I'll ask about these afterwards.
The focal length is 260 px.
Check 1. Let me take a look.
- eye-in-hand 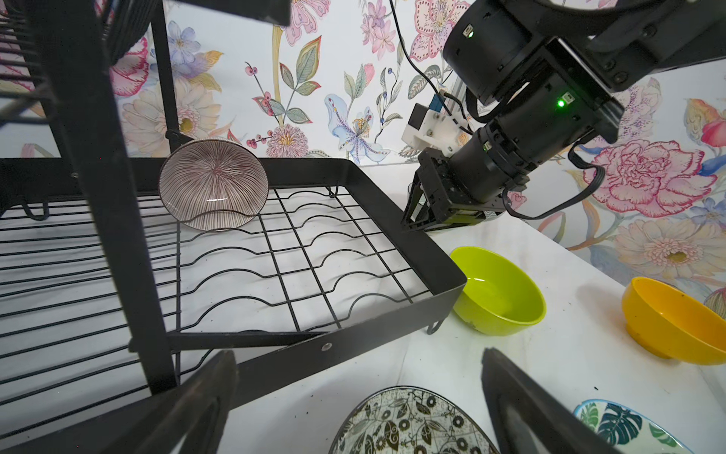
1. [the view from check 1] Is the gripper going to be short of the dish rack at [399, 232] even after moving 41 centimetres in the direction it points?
no
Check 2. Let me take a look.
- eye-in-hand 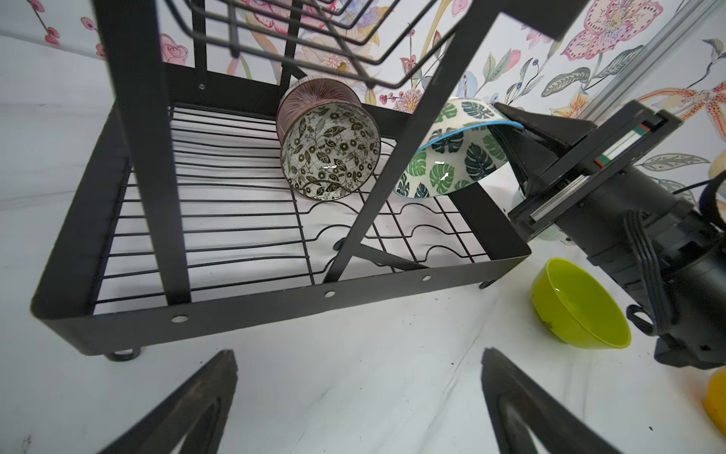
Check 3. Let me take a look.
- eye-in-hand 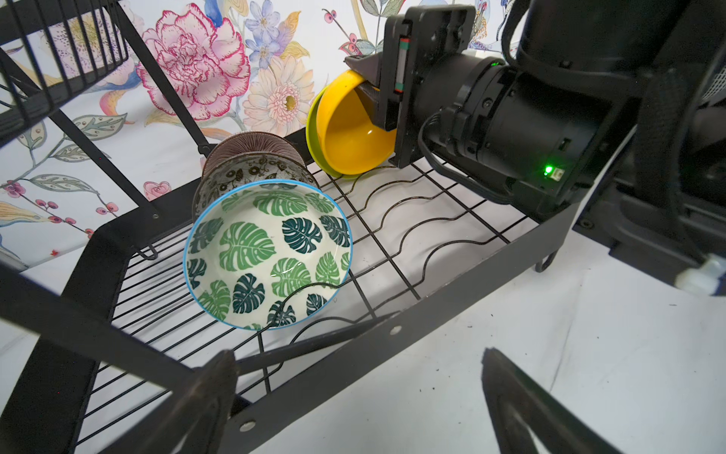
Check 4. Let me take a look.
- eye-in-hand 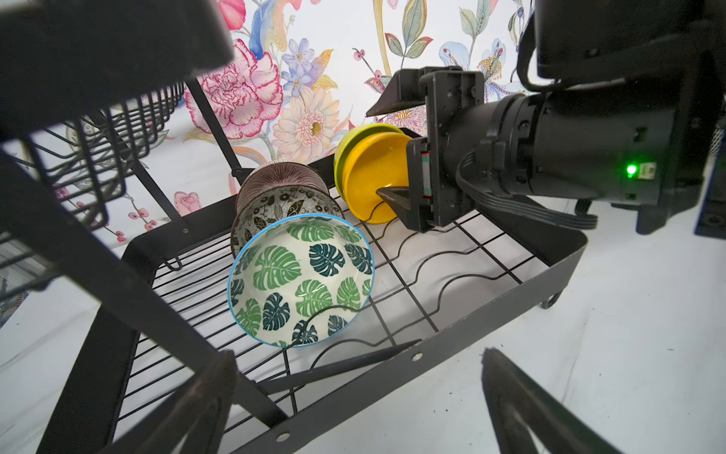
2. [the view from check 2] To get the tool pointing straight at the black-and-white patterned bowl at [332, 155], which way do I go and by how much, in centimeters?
3.2 centimetres to the left, 0.9 centimetres up
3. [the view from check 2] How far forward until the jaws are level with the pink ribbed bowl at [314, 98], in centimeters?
24.9 centimetres
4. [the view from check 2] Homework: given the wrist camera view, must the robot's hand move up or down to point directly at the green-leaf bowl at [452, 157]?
up
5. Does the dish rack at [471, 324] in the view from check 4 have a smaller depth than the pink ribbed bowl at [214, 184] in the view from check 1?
yes
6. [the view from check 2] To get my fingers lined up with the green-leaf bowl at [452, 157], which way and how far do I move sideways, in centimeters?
10.8 centimetres to the right
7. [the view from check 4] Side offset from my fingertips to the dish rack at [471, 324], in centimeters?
8.0 centimetres to the right
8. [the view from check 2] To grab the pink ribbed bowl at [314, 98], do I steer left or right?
left
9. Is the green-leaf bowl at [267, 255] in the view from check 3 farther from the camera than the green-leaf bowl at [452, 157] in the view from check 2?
no
